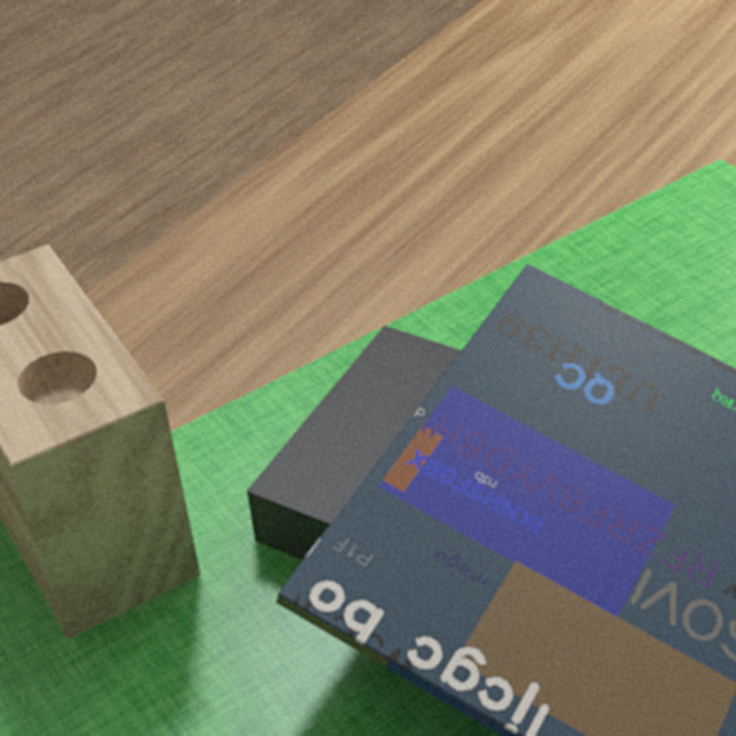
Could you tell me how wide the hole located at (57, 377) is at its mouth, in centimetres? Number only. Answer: 2
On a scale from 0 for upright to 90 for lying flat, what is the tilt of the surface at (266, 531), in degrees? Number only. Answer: 0
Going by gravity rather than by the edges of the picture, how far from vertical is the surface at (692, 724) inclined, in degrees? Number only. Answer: 77
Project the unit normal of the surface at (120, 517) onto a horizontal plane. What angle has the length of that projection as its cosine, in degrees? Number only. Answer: 0
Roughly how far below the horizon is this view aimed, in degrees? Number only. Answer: 42
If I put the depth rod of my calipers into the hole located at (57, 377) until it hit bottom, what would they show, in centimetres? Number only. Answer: 1
